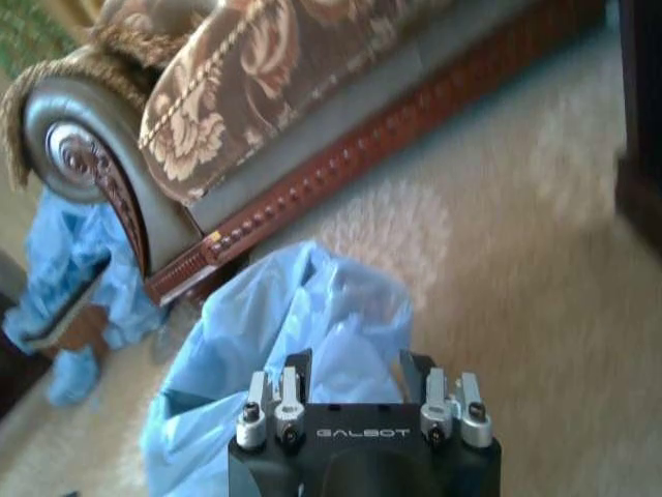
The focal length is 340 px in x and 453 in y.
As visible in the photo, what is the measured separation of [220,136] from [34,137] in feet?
1.645

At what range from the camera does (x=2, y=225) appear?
5.980 ft

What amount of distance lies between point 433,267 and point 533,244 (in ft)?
0.543

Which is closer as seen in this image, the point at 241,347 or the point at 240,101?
the point at 241,347

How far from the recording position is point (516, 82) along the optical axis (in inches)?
31.72

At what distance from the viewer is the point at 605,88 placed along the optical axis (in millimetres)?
640

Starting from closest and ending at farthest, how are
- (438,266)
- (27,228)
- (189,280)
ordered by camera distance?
(438,266)
(189,280)
(27,228)

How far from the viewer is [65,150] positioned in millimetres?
842

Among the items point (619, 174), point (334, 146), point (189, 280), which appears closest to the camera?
point (619, 174)

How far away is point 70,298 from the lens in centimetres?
131.1

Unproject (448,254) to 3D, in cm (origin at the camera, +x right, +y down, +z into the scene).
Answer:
(21.6, -0.1, 63.2)

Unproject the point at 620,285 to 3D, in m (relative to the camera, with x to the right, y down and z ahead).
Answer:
(0.370, 0.030, 0.430)

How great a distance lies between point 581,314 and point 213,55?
2.372 ft

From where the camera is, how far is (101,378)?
122.5cm

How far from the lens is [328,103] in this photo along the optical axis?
76.7cm

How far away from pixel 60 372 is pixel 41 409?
1.177 feet

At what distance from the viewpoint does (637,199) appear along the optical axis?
41.7 cm

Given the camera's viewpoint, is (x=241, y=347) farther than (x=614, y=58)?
No

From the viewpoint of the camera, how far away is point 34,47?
1.694 m

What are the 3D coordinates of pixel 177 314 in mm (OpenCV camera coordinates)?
(-552, 158, 1183)

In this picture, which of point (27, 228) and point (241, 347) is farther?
point (27, 228)

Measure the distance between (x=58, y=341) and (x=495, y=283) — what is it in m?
1.492

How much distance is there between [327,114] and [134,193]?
0.546 m
